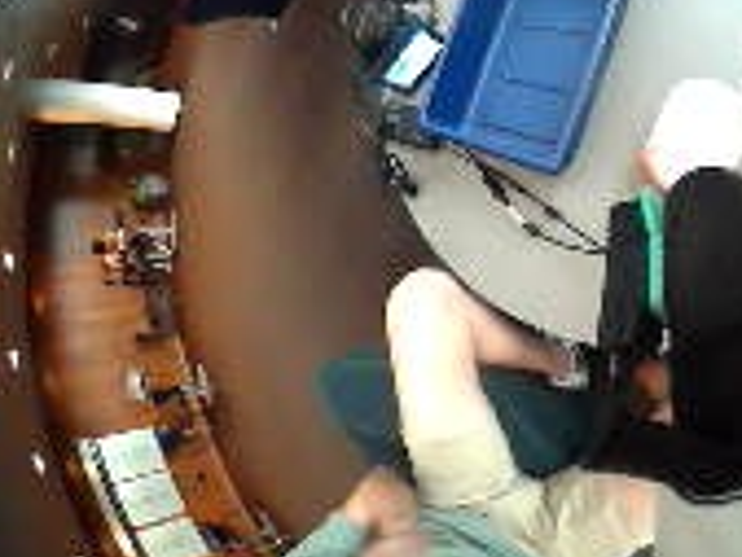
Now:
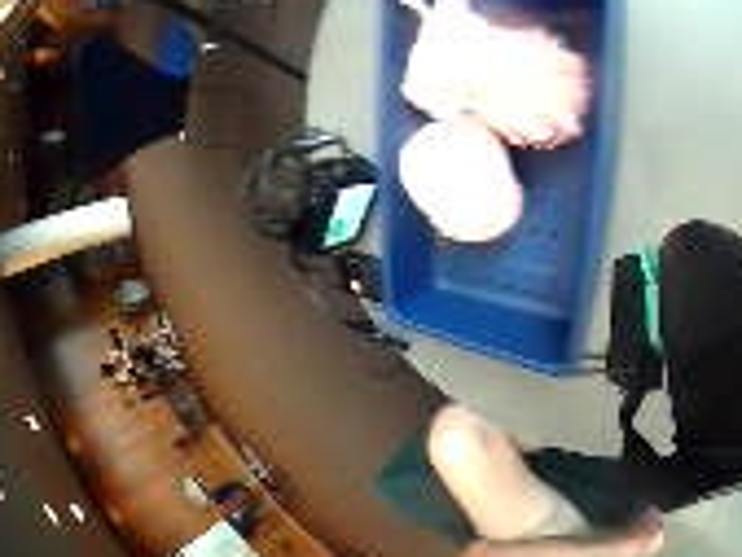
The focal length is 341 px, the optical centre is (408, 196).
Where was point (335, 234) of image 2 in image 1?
[397, 73]
